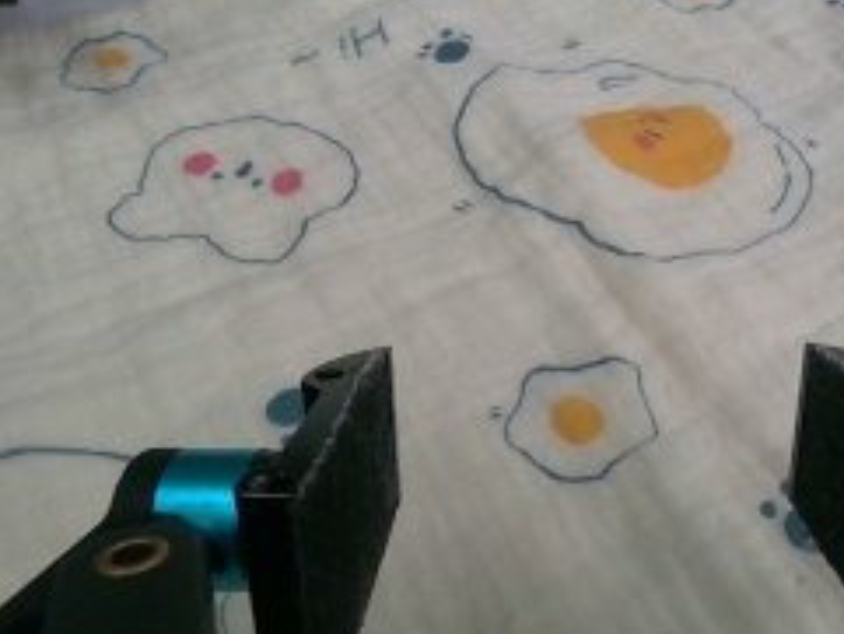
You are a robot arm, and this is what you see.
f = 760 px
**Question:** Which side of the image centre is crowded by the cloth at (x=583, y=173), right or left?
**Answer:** right

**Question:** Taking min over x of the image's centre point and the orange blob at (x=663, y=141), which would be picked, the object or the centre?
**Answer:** the centre

